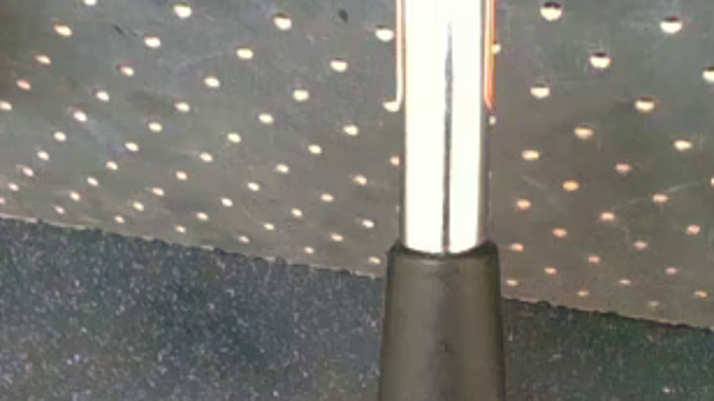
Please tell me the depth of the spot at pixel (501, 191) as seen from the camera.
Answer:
That's 228 mm.
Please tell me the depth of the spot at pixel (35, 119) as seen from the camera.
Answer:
That's 263 mm.
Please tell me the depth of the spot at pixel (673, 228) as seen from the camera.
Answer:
That's 220 mm.
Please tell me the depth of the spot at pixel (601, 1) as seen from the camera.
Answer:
That's 159 mm.
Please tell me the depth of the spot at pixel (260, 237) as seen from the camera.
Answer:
That's 293 mm.
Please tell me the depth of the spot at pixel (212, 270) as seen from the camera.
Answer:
That's 308 mm.
